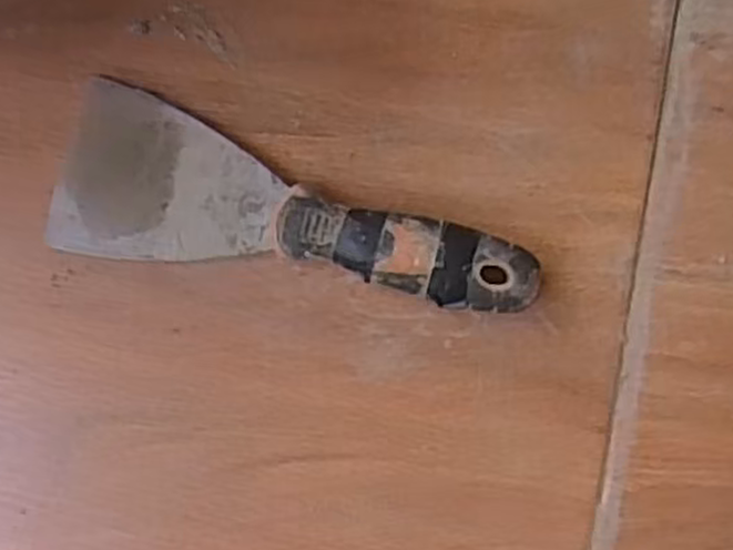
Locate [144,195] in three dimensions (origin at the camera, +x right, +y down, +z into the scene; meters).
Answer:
(-0.093, -0.033, 0.354)

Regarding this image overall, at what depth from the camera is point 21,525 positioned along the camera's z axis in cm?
35.4

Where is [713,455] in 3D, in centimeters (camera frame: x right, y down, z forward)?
(15.1, 7.8, 36.8)

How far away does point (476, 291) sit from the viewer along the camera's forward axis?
0.338 meters

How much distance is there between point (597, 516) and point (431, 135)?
0.178 m

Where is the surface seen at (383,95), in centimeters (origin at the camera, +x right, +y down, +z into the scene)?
(0.7, -7.7, 36.4)

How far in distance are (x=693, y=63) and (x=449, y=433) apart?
0.192m

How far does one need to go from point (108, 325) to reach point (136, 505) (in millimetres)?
76

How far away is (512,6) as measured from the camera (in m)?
0.365

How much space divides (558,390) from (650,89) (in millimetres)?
137

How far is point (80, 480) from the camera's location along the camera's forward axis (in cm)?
35.4

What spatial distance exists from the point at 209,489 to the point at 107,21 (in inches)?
7.98

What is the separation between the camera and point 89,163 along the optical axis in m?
0.355

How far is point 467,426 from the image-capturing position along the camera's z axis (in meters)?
0.362

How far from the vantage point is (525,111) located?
365 millimetres

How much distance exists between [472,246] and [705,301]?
4.38 inches

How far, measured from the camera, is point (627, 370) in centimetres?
36.5

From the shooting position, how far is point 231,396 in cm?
35.7
